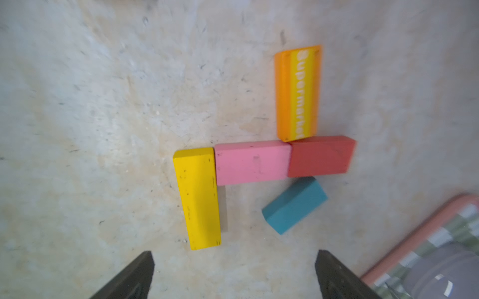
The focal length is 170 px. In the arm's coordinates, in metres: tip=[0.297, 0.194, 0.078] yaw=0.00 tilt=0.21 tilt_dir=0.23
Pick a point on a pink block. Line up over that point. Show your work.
Pink block: pixel (252, 162)
Where the gripper would land: (223, 187)
Offset right in the image ≈ 0.020 m
Offset up in the image ≈ 0.028 m
Image right, in the arm's axes = (cos(yaw), sin(yaw)) = (cos(0.00), sin(0.00)) = (1.000, 0.000)
Image up, in the arm's axes = (-sin(yaw), cos(yaw)) = (0.000, 1.000)
Move = offset right · image right + offset up · image up = 0.020 · (1.000, 0.000) + 0.028 · (0.000, 1.000) = (0.020, 0.028) m
New position = tip + move = (0.297, 0.194) + (0.020, 0.028) = (0.317, 0.222) m
Length of the move = √(0.020² + 0.028²) = 0.034 m
Lined up before the move (within 0.02 m)? 0.034 ≥ 0.02, so no
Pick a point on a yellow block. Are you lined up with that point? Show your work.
Yellow block: pixel (198, 198)
Where the gripper would land: (223, 187)
Offset right in the image ≈ -0.022 m
Offset up in the image ≈ 0.001 m
Image right, in the arm's axes = (cos(yaw), sin(yaw)) = (cos(0.00), sin(0.00)) = (1.000, 0.000)
Image up, in the arm's axes = (-sin(yaw), cos(yaw)) = (0.000, 1.000)
Move = offset right · image right + offset up · image up = -0.022 · (1.000, 0.000) + 0.001 · (0.000, 1.000) = (-0.022, 0.001) m
New position = tip + move = (0.297, 0.194) + (-0.022, 0.001) = (0.275, 0.195) m
Length of the move = √((-0.022)² + 0.001²) = 0.022 m
Lined up (within 0.02 m)? 0.022 ≥ 0.02, so no
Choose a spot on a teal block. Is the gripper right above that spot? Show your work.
Teal block: pixel (294, 204)
Where the gripper would land: (223, 187)
Offset right in the image ≈ 0.063 m
Offset up in the image ≈ -0.016 m
Image right, in the arm's axes = (cos(yaw), sin(yaw)) = (cos(0.00), sin(0.00)) = (1.000, 0.000)
Image up, in the arm's axes = (-sin(yaw), cos(yaw)) = (0.000, 1.000)
Move = offset right · image right + offset up · image up = 0.063 · (1.000, 0.000) + (-0.016) · (0.000, 1.000) = (0.063, -0.016) m
New position = tip + move = (0.297, 0.194) + (0.063, -0.016) = (0.360, 0.178) m
Length of the move = √(0.063² + (-0.016)²) = 0.065 m
Lined up (within 0.02 m)? 0.065 ≥ 0.02, so no
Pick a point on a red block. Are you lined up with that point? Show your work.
Red block: pixel (321, 157)
Where the gripper would land: (223, 187)
Offset right in the image ≈ 0.079 m
Offset up in the image ≈ 0.029 m
Image right, in the arm's axes = (cos(yaw), sin(yaw)) = (cos(0.00), sin(0.00)) = (1.000, 0.000)
Image up, in the arm's axes = (-sin(yaw), cos(yaw)) = (0.000, 1.000)
Move = offset right · image right + offset up · image up = 0.079 · (1.000, 0.000) + 0.029 · (0.000, 1.000) = (0.079, 0.029) m
New position = tip + move = (0.297, 0.194) + (0.079, 0.029) = (0.376, 0.223) m
Length of the move = √(0.079² + 0.029²) = 0.084 m
Lined up (within 0.02 m)? 0.084 ≥ 0.02, so no
